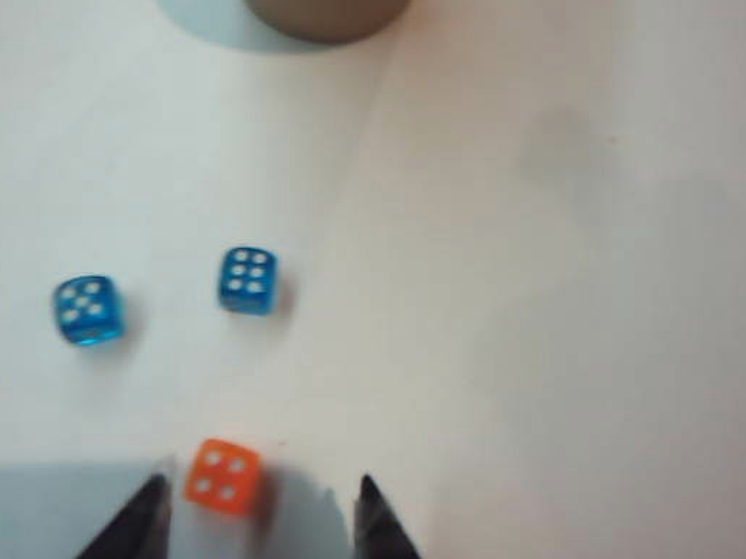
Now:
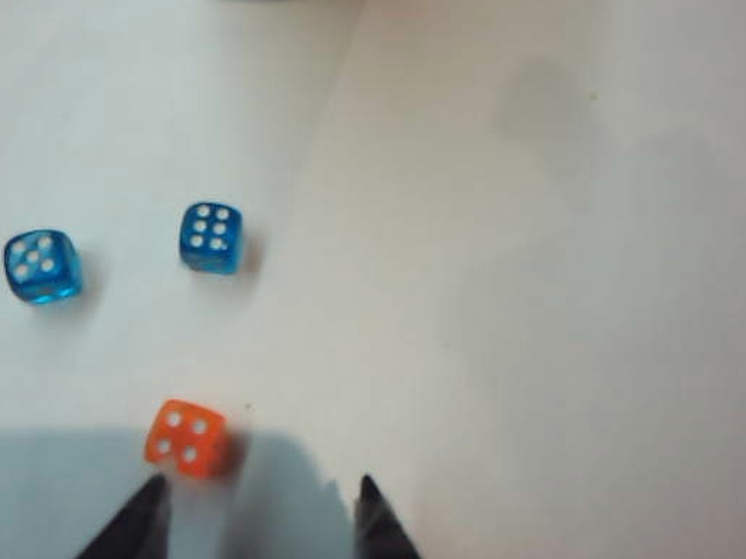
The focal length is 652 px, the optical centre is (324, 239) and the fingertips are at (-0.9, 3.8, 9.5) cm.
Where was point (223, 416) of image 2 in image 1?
[258, 453]
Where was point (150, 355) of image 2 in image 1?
[189, 394]
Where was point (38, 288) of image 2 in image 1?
[84, 331]
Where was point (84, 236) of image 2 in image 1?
[127, 282]
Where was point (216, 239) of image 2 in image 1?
[253, 283]
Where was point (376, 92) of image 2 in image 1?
[402, 141]
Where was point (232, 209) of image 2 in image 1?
[268, 254]
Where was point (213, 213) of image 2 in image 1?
[251, 258]
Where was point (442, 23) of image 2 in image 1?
[466, 73]
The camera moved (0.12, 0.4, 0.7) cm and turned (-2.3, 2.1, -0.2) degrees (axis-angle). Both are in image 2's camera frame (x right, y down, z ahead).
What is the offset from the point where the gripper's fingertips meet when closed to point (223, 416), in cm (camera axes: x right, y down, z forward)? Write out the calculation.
In image 1: (258, 453)
Lens distortion: small
With the camera's turn undone = (258, 453) rotated by (2.3, -2.1, 0.2) degrees = (234, 425)
Disparity in x = 234 - 223 = 11 px
Pixels from centre = 234 - 324 = -90 px
Depth = (focal length · move right - pixels from centre · move ahead) / disparity = (652 · 0.12 - (-90) · 0.7) / 11 = (78.24 - (-63)) / 11 = 141.24 / 11 = 12.8 cm
Right of the camera = (x - centre x) · depth / focal length = (223 - 324) · 12.8 / 652 = -2.0 cm
Down from the camera = (y - centre y) · depth / focal length = (416 - 239) · 12.8 / 652 = 3.5 cm
Offset = (right, down, depth) - fingertips = (-2.0, 3.5, 12.8) - (-0.9, 3.8, 9.5) = (-1.1, -0.3, 3.3) cm
Would closing now pinch that exact spot? no
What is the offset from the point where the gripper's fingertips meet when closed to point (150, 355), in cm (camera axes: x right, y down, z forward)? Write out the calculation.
In image 1: (189, 394)
Lens distortion: small
With the camera's turn undone = (189, 394) rotated by (2.3, -2.1, 0.2) degrees = (165, 367)
Disparity in x = 165 - 150 = 15 px
Pixels from centre = 165 - 324 = -159 px
Depth = (focal length · move right - pixels from centre · move ahead) / disparity = (652 · 0.12 - (-159) · 0.7) / 15 = (78.24 - (-111.3)) / 15 = 189.54 / 15 = 12.6 cm
Right of the camera = (x - centre x) · depth / focal length = (150 - 324) · 12.6 / 652 = -3.4 cm
Down from the camera = (y - centre y) · depth / focal length = (355 - 239) · 12.6 / 652 = 2.2 cm
Offset = (right, down, depth) - fingertips = (-3.4, 2.2, 12.6) - (-0.9, 3.8, 9.5) = (-2.5, -1.6, 3.1) cm
Would closing now pinch that exact spot? no
